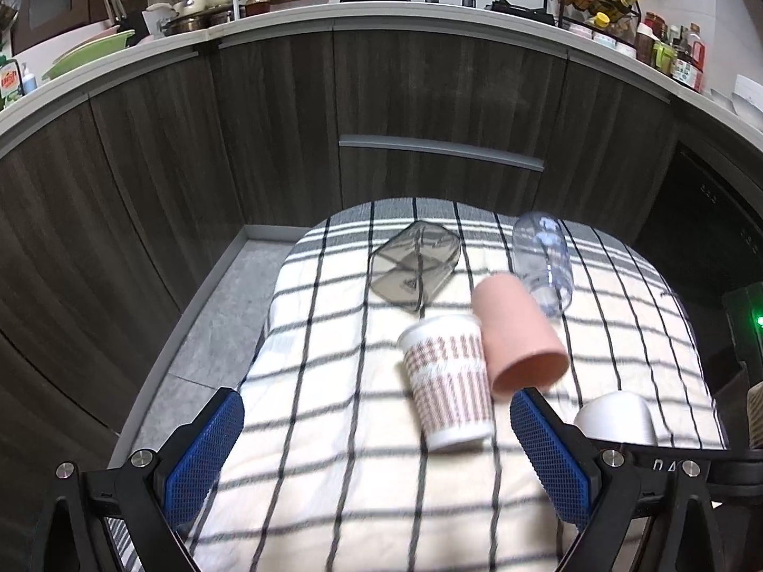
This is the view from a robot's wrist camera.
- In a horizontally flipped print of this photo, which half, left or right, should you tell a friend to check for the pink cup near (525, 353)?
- Left
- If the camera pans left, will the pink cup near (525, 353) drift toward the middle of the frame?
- No
